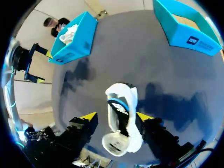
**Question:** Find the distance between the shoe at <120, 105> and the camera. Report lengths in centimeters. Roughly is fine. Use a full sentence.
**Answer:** The shoe at <120, 105> is at a depth of 19cm.

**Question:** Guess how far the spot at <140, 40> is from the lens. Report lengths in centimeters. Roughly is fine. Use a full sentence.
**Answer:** The camera sees the spot at <140, 40> at a depth of 28cm.

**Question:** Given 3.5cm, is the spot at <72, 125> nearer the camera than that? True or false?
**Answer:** False.

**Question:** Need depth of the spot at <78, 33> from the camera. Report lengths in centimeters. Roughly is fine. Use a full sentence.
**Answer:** The spot at <78, 33> lies at roughly 26cm from the camera.

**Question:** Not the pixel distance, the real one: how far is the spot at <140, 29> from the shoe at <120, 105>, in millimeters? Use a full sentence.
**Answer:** As the crow flies, the spot at <140, 29> to the shoe at <120, 105> is 364mm.

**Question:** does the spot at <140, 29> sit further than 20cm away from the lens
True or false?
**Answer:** True.

